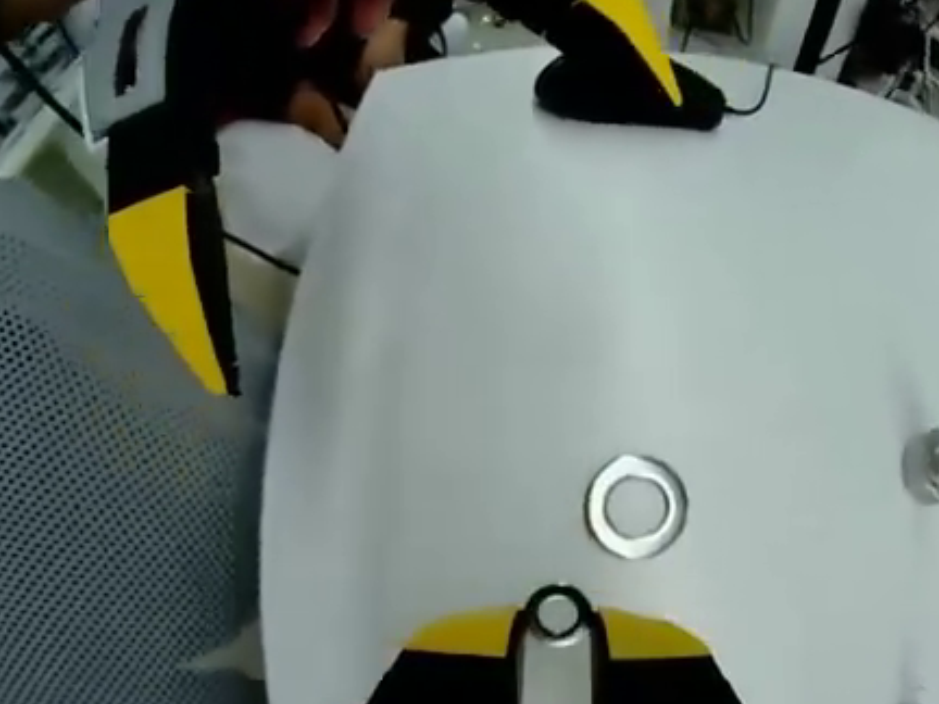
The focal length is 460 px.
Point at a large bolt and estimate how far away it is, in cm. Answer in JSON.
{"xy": [929, 450], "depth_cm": 14.1}
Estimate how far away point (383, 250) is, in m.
0.198
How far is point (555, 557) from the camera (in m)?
0.152
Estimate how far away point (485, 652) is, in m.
0.083
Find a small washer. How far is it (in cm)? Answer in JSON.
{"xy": [620, 468], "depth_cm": 16.0}
